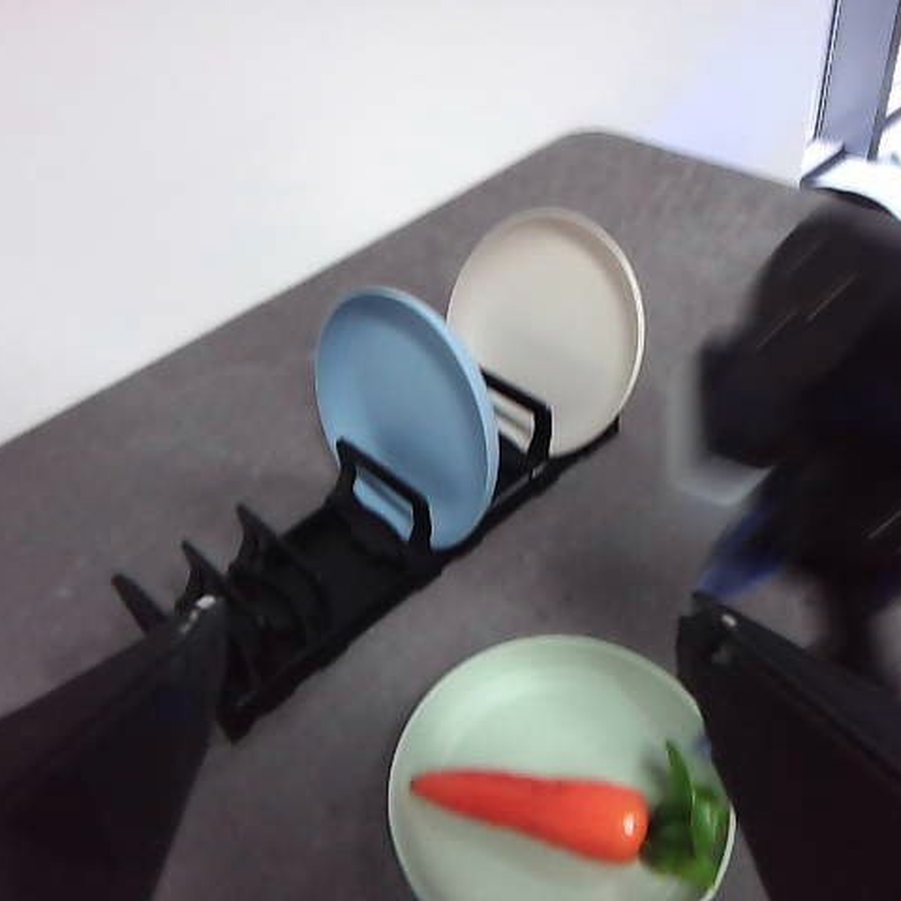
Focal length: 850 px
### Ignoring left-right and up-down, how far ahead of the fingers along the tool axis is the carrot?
25.5 centimeters.

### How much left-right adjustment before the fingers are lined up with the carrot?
Right by 7.3 centimeters.

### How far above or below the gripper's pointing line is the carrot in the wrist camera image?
Down by 28.1 centimeters.

